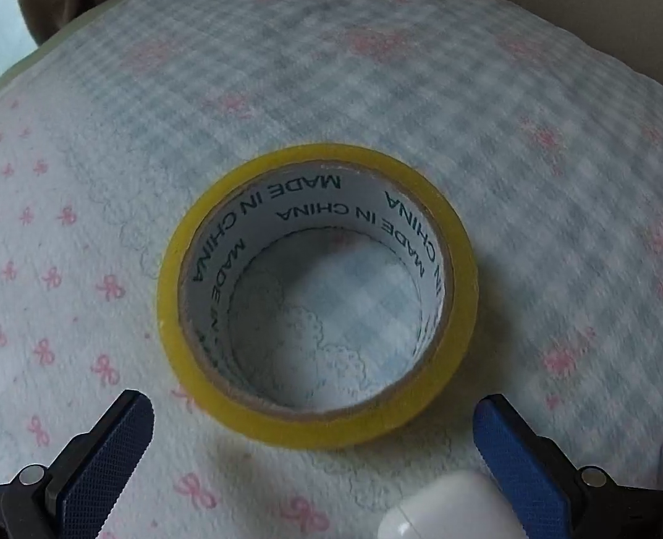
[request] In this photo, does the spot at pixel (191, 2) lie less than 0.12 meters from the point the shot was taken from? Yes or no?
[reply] no
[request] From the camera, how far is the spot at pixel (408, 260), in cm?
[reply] 14.0 centimeters
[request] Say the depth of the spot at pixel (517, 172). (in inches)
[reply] 6.2 inches
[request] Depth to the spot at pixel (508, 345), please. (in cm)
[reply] 12.9 centimeters
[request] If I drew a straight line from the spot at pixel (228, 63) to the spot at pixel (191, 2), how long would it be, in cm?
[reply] 12.3 centimeters
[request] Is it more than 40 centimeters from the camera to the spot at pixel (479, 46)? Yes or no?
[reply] no
